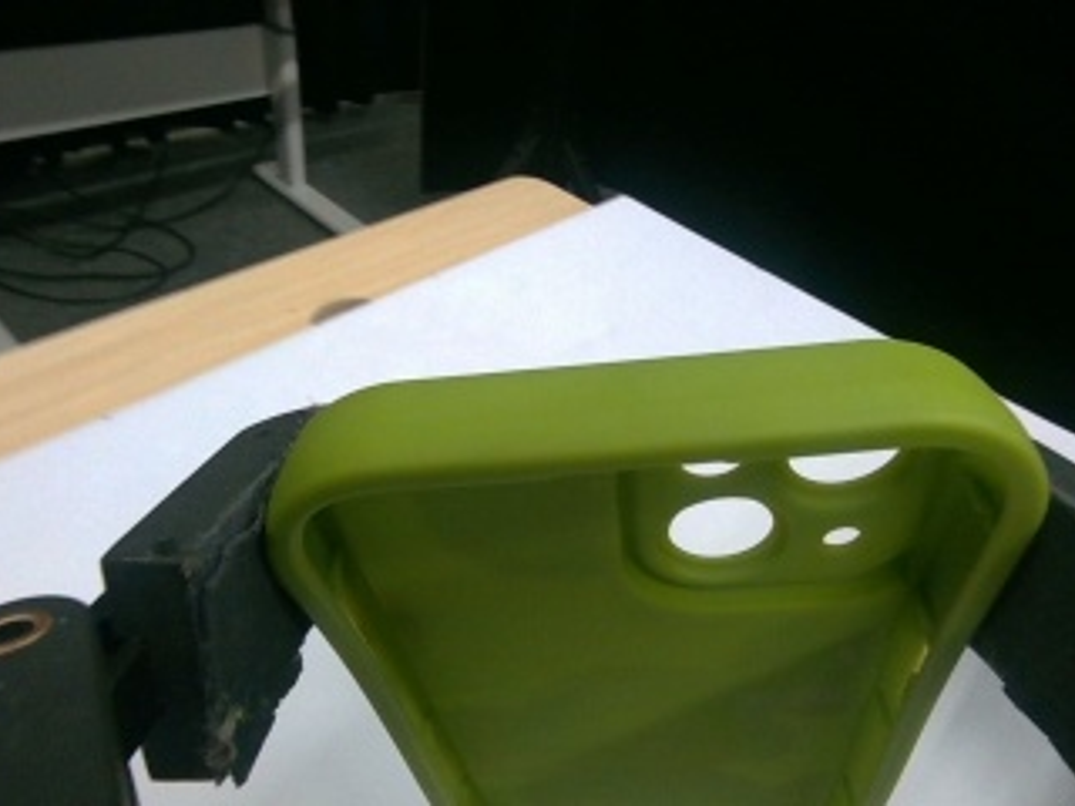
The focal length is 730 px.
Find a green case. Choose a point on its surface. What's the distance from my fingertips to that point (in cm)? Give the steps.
Where the fingertips would meet: at (622, 451), depth ≈ 11.4 cm
Green case: at (599, 663), depth ≈ 9.3 cm
Forward = object depth - fingertip depth = 9.3 - 11.4 = -2.1 cm
Right of the fingertips ≈ -0.5 cm
Down from the fingertips ≈ 2.6 cm
Total distance = √(forward² + right² + down²) = √((-2.1)² + (-0.5)² + 2.6²) = 3.4 cm
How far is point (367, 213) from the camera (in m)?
1.78
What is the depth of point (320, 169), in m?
1.89
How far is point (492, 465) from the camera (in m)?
0.07
